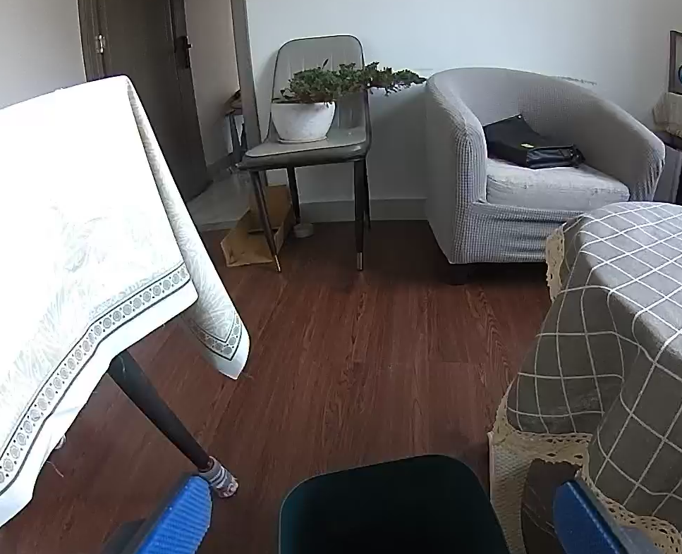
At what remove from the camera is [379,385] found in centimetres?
97.5

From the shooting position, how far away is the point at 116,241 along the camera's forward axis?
1.347ft

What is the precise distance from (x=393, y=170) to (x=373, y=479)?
4.861 feet

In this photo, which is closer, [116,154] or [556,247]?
[116,154]

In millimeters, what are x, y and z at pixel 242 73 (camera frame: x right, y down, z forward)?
(-426, -884, 1687)

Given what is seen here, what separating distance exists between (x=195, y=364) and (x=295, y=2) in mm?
1433

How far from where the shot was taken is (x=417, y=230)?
1.758m

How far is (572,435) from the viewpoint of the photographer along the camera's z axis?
35.6 cm

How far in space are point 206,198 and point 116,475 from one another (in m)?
2.060

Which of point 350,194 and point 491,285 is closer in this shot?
point 491,285

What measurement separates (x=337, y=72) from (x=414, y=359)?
0.978m

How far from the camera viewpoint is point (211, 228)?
2116 mm

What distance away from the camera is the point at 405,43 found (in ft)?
5.046

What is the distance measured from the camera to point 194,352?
46.32 inches

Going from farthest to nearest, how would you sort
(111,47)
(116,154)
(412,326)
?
(111,47) → (412,326) → (116,154)

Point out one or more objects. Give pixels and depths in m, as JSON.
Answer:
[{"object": "potted plant", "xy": [311, 108], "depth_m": 1.379}, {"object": "grey armchair", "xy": [531, 165], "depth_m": 1.243}]

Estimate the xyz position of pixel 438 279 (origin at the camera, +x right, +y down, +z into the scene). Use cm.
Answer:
(31.4, 0.4, 138.5)

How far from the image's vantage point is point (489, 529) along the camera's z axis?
374 mm
